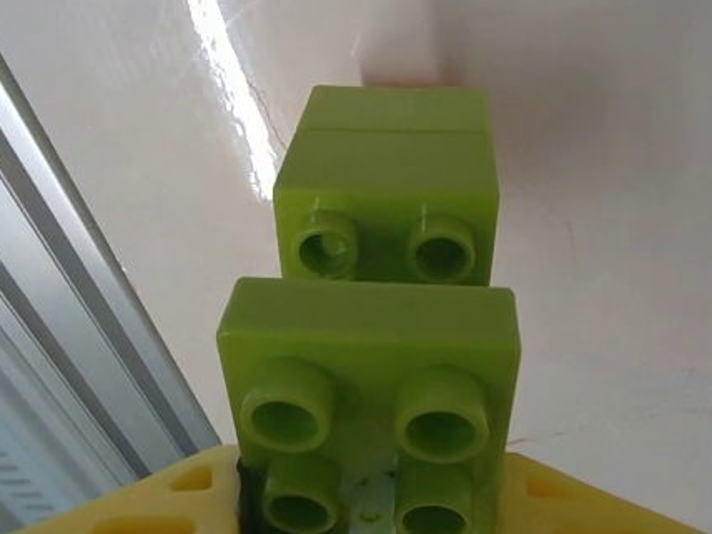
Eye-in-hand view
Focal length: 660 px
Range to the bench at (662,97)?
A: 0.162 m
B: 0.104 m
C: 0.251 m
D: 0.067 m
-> A
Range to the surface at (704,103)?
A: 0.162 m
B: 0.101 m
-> A
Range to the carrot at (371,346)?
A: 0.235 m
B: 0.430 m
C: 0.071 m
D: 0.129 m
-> C
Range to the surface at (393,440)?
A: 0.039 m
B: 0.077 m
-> B
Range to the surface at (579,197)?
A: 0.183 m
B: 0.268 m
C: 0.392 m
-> A
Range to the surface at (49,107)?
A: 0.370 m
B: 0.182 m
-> B
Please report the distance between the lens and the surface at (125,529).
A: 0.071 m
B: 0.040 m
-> A
